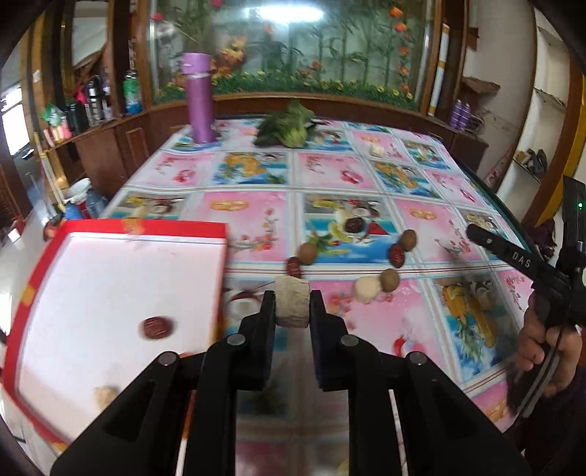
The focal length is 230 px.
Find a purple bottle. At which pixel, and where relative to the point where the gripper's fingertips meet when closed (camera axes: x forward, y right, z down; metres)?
(200, 99), offset (0.264, -0.198, -0.347)

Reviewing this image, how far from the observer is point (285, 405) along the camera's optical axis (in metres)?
0.14

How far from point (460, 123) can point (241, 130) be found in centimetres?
148.9

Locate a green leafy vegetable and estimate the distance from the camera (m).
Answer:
[289, 128], 0.407 m

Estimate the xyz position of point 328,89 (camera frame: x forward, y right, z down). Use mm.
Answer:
(1120, 229, -913)

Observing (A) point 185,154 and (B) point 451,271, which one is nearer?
(B) point 451,271

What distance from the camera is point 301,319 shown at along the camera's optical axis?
0.11 meters

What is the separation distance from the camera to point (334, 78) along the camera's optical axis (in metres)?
1.08

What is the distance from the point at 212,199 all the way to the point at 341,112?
1.17 metres

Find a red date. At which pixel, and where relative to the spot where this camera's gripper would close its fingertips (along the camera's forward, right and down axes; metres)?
(158,328), offset (0.019, -0.107, 0.036)

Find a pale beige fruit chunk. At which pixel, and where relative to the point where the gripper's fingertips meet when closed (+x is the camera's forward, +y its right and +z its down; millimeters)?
(292, 304), offset (-21, 1, -3)

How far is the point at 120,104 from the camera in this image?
0.93 metres

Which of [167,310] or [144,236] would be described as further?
[144,236]

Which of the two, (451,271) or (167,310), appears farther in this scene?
(451,271)

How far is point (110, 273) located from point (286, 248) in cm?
20.8

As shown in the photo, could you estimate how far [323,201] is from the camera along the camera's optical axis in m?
0.31

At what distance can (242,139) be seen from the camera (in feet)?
1.56

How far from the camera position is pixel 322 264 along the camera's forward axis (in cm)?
23.4

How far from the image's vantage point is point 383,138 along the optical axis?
524 millimetres

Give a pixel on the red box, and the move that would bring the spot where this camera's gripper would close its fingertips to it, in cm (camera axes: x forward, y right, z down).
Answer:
[220, 234], offset (10.3, -7.5, -4.2)

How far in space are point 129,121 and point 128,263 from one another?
1343mm

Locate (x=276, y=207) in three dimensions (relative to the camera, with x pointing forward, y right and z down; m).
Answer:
(0.299, -0.019, -0.046)
